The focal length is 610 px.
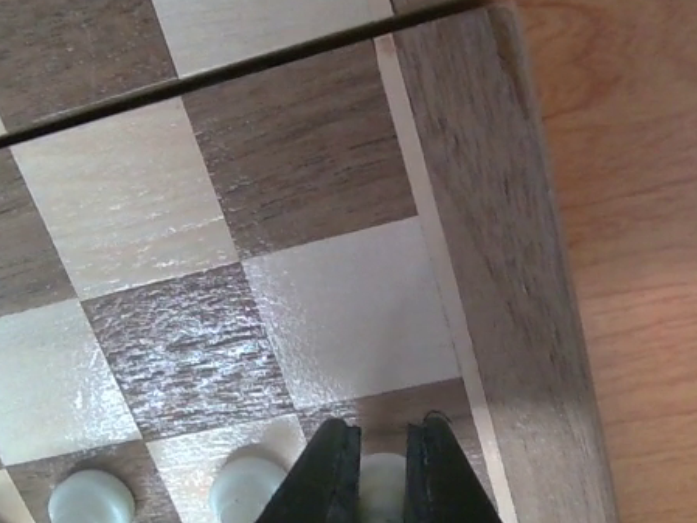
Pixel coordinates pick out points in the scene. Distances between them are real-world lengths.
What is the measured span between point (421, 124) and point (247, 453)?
0.07 metres

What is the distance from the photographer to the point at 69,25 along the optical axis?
0.305 ft

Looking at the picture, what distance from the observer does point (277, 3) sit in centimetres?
8.8

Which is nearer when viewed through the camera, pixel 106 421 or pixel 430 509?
pixel 430 509

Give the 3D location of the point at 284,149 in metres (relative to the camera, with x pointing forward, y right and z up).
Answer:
(0.095, -0.010, 0.018)

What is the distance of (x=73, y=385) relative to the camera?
0.12m

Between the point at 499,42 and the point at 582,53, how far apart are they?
31 mm

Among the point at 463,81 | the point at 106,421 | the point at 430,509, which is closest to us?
the point at 430,509

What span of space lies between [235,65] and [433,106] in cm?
3.1

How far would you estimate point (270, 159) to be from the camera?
0.10 metres

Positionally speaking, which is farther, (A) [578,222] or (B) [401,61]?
(A) [578,222]

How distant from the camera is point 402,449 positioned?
4.40 inches

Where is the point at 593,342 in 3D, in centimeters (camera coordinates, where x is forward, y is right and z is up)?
(12.7, 5.2, -1.7)

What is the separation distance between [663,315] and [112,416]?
111 millimetres

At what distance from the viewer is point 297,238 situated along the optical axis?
100 millimetres

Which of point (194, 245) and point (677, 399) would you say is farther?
point (677, 399)

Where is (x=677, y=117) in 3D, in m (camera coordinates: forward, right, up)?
(0.109, 0.062, 0.027)

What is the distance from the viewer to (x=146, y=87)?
0.311ft

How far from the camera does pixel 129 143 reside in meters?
0.10

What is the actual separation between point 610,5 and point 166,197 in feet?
0.28

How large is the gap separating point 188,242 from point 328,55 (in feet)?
0.13

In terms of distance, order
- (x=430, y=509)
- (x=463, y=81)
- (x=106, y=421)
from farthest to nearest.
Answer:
1. (x=106, y=421)
2. (x=463, y=81)
3. (x=430, y=509)

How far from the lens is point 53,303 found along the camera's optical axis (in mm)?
110
